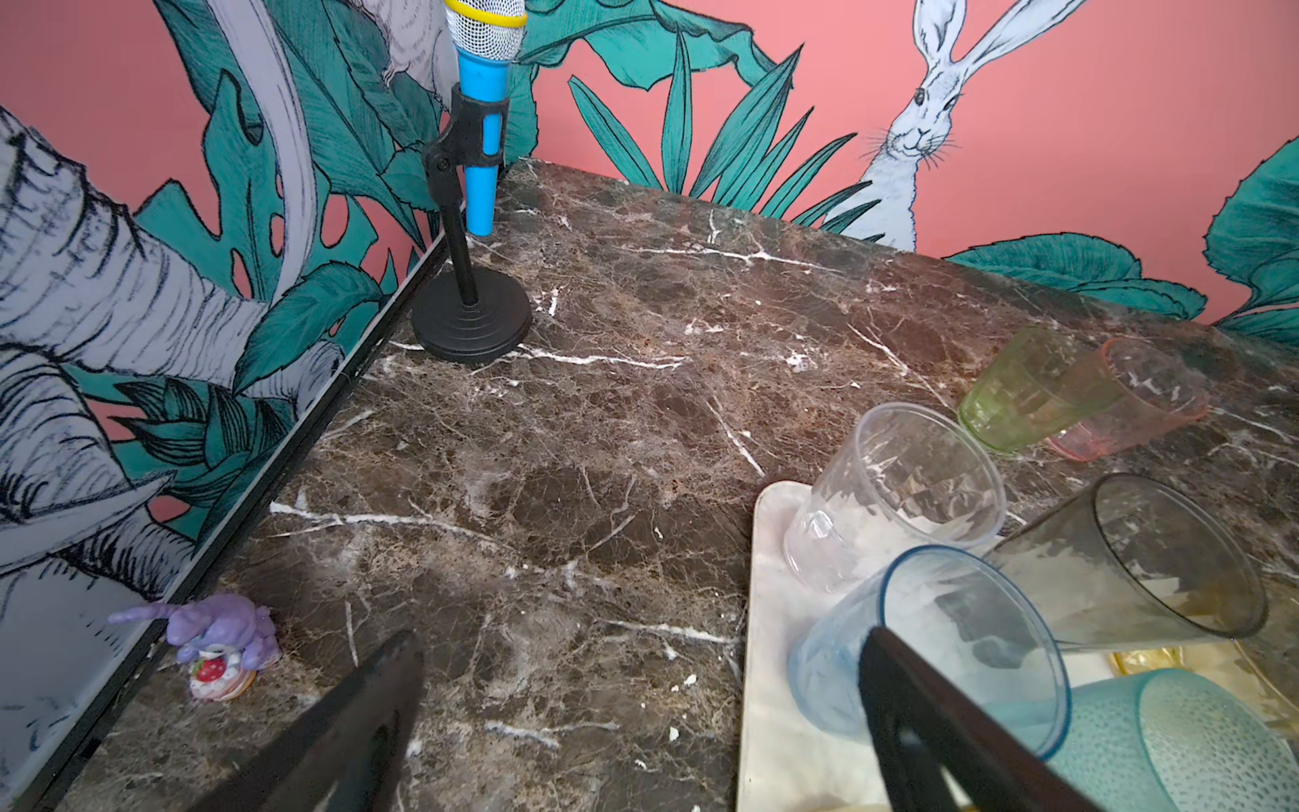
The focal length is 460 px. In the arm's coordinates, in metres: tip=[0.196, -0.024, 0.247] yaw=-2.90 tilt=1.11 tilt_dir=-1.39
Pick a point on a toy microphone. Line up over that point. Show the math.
Toy microphone: pixel (482, 76)
Going straight down, the gripper lands at: (579, 726)
Gap right in the image ≈ -0.098 m
Gap up in the image ≈ 0.337 m
Image right, in the arm's axes = (cos(yaw), sin(yaw)) = (cos(-2.90), sin(-2.90)) = (-0.971, -0.239)
Image up, in the arm's axes = (-sin(yaw), cos(yaw)) = (0.239, -0.971)
Move = gap right × image right + gap up × image up = -0.098 × (-0.971, -0.239) + 0.337 × (0.239, -0.971) = (0.176, -0.304) m
Goal = tip + move = (0.196, -0.024) + (0.176, -0.304) = (0.372, -0.328) m
Length of the move = √(0.176² + (-0.304)²) = 0.351 m
Lined up to begin with (within 0.02 m)? 0.351 ≥ 0.02, so no
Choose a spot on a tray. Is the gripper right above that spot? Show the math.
Tray: pixel (770, 597)
Going straight down, the gripper lands at: (579, 726)
Gap right in the image ≈ 0.137 m
Gap up in the image ≈ 0.073 m
Image right, in the arm's axes = (cos(yaw), sin(yaw)) = (cos(-2.90), sin(-2.90)) = (-0.971, -0.239)
Image up, in the arm's axes = (-sin(yaw), cos(yaw)) = (0.239, -0.971)
Move = gap right × image right + gap up × image up = 0.137 × (-0.971, -0.239) + 0.073 × (0.239, -0.971) = (-0.116, -0.104) m
Goal = tip + move = (0.196, -0.024) + (-0.116, -0.104) = (0.080, -0.128) m
Length of the move = √((-0.116)² + (-0.104)²) = 0.156 m
Lined up (within 0.02 m)? 0.156 ≥ 0.02, so no
